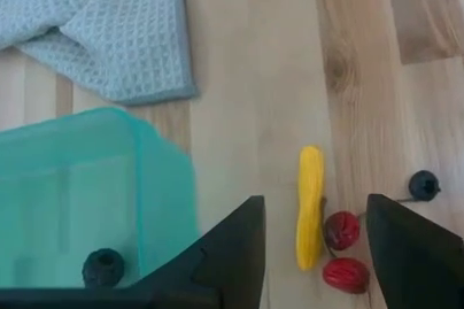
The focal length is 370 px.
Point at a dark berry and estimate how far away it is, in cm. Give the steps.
Pixel: (425, 184)
Edges: (412, 176), (434, 197)
Apparent size = sqrt((434 - 412)^2 + (197 - 176)^2) = 30 px
True size: about 1.5 cm
Distance = focal length * true size / apparent size = 370 * 1.5 / 30 = 18.5 cm
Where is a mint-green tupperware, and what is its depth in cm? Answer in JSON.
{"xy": [39, 206], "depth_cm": 25.3}
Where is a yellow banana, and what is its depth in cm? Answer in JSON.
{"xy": [308, 206], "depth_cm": 19.8}
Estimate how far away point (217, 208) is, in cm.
22.2
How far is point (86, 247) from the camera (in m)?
0.239
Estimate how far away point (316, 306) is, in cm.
19.9
